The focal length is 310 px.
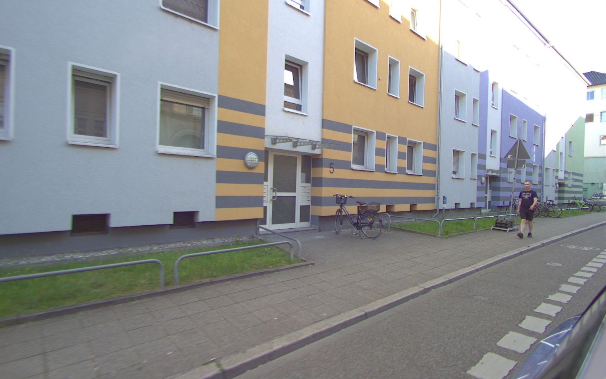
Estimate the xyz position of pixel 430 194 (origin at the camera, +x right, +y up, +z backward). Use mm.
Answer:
(5727, -354, -13609)

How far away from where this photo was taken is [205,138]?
7236 millimetres

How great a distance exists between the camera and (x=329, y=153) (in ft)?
31.0

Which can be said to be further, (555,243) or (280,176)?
(555,243)

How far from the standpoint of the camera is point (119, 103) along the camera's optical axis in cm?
580

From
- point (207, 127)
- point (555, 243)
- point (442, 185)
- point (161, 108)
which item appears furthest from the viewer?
point (442, 185)

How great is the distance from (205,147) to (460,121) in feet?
42.6

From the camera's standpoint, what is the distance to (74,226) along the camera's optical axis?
563 centimetres

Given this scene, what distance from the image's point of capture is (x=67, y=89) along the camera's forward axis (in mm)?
5271

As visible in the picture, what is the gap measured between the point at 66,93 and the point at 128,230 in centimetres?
252

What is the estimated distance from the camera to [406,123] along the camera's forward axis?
40.2 feet

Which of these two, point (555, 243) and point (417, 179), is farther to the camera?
point (417, 179)

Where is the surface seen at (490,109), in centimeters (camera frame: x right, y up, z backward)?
(1053, 408, -1728)

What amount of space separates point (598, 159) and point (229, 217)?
2090 inches

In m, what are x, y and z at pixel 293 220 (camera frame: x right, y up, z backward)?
(-0.17, -0.98, -9.17)

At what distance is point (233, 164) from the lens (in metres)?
7.36

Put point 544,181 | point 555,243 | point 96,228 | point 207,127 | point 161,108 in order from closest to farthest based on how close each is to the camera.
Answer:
1. point 96,228
2. point 161,108
3. point 207,127
4. point 555,243
5. point 544,181

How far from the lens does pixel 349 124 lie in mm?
10016

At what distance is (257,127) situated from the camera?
25.4 feet

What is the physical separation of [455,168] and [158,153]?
14.1m

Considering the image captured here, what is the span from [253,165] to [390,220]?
6.15 metres

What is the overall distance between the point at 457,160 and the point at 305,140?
402 inches

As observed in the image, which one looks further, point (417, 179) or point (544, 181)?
point (544, 181)
